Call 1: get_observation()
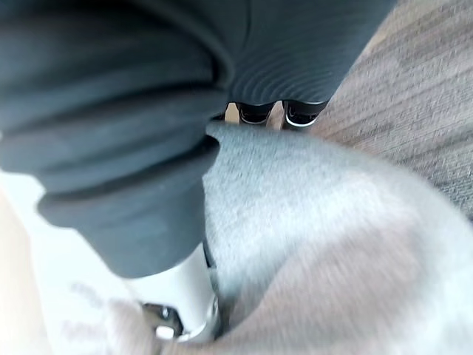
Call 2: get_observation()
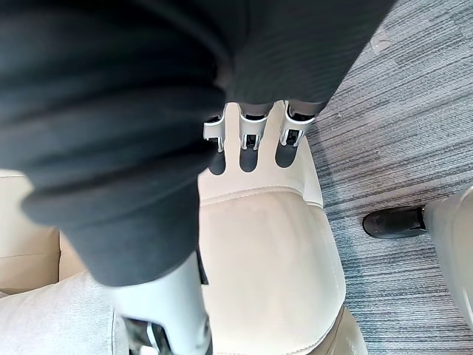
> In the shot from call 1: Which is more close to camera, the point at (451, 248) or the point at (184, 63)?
That would be the point at (184, 63).
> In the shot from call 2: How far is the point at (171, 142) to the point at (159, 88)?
Somewhere around 1 cm.
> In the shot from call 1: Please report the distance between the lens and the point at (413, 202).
It's 7 cm away.
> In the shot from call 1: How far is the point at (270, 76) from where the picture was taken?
Its depth is about 6 cm.
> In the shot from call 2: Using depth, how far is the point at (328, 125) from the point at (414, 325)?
It's about 50 cm.
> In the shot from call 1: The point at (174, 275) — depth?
The depth is 5 cm.
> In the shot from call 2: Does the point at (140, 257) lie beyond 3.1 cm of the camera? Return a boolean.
true
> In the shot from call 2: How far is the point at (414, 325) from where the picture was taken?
That's 49 cm.
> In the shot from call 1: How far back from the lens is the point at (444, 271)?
6 cm, roughly.
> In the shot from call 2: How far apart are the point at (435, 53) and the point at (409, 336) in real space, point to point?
Roughly 63 cm in a straight line.
